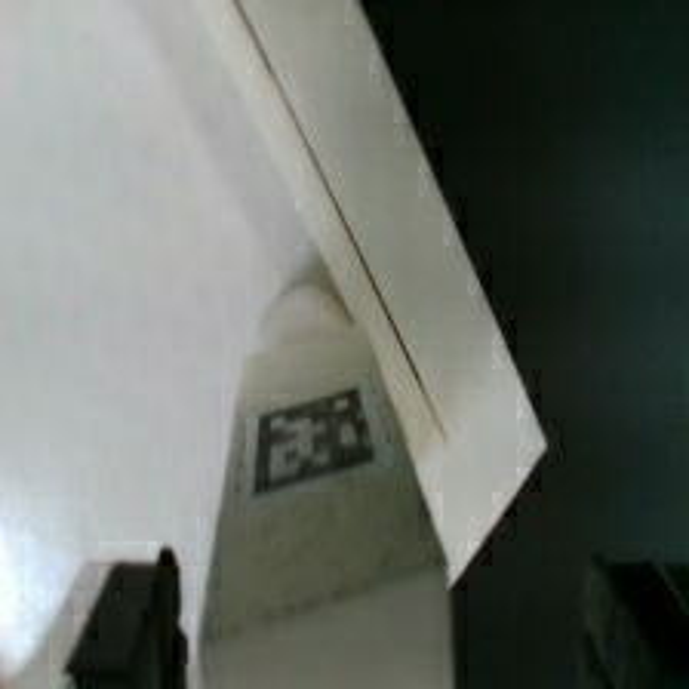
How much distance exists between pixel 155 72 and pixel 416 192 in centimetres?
7.4

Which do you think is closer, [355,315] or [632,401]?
[355,315]

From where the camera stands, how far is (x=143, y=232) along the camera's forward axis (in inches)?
5.50

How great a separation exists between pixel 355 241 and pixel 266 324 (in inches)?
1.45

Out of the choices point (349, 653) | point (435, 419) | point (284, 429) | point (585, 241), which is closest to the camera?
point (349, 653)

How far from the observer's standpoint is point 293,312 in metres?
0.14

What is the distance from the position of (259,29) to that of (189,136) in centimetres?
3.7

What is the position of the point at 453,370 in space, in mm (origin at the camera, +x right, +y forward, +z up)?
(28, 129, -5)

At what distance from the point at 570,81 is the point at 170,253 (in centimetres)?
12.3

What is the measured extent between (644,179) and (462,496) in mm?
85

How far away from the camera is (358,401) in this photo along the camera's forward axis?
0.358 ft

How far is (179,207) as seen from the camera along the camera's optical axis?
5.50 inches

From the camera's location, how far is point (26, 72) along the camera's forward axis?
0.426ft

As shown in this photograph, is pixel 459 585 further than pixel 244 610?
Yes

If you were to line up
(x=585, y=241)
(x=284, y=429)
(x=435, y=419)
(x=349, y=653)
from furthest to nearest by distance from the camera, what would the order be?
(x=585, y=241) → (x=435, y=419) → (x=284, y=429) → (x=349, y=653)

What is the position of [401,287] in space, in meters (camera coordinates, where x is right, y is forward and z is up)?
(0.013, 0.124, 0.007)

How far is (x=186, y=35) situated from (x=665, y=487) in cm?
18.0

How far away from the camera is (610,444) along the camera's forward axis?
16.9cm

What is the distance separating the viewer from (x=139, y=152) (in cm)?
13.6

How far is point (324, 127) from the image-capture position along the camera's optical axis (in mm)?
116

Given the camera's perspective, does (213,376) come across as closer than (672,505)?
Yes

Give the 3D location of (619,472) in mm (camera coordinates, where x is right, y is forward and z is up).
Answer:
(95, 171, -26)

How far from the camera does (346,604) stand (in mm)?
73
